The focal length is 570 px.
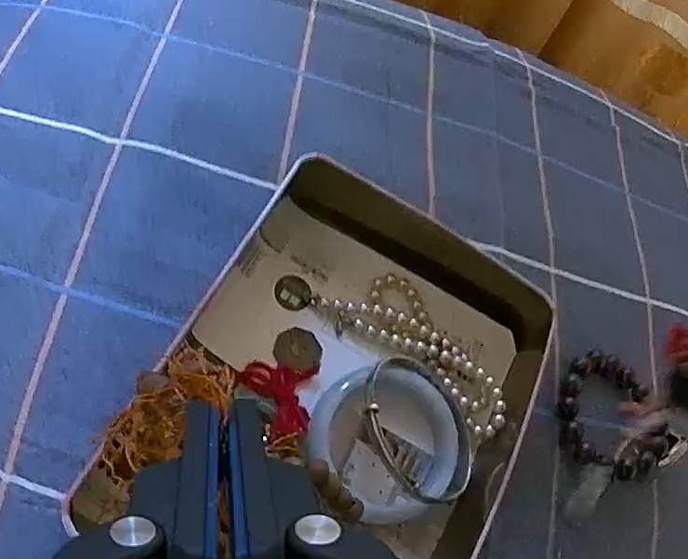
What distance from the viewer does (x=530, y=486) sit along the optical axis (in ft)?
0.92

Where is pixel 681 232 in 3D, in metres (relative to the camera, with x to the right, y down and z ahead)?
(0.285, -0.036, 0.415)

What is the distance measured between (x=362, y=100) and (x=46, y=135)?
195 mm

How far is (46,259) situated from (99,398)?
7.4cm

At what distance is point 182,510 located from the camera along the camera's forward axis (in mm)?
82

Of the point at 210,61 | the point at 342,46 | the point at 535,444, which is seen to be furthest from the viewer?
the point at 342,46

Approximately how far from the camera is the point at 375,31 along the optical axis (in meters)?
0.38

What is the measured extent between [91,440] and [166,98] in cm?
19.7

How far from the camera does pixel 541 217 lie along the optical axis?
1.192 ft

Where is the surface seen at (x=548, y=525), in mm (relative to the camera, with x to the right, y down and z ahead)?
(115, 128, 273)

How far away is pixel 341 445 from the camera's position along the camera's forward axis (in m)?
0.26

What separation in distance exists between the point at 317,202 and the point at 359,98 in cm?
9.7

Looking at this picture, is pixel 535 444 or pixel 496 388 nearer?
pixel 496 388

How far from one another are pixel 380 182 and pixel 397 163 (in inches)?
0.83

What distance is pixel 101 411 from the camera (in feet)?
0.74

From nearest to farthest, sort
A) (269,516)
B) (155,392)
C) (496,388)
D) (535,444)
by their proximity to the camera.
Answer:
(269,516) → (155,392) → (496,388) → (535,444)

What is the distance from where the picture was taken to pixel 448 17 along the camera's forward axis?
78.8cm

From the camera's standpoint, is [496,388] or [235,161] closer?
[496,388]

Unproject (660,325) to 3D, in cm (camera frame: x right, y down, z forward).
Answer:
(22.8, 3.2, 36.1)

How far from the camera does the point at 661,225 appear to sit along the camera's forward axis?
408 millimetres

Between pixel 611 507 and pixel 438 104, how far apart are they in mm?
277

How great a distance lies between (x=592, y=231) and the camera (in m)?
0.38

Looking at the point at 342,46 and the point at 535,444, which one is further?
the point at 342,46
